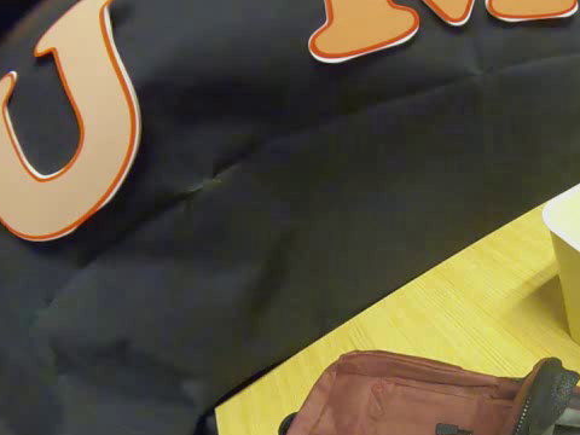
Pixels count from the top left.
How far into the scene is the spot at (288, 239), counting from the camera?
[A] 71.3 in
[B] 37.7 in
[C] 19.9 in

[C]

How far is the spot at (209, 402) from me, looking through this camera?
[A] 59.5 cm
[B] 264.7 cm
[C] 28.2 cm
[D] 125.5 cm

[A]

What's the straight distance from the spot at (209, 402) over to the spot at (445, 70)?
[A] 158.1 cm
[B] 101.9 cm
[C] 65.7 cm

[C]

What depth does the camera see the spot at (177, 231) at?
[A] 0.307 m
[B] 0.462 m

[B]

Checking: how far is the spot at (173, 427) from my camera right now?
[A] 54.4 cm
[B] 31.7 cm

[A]

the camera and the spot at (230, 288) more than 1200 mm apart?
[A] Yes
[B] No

[B]

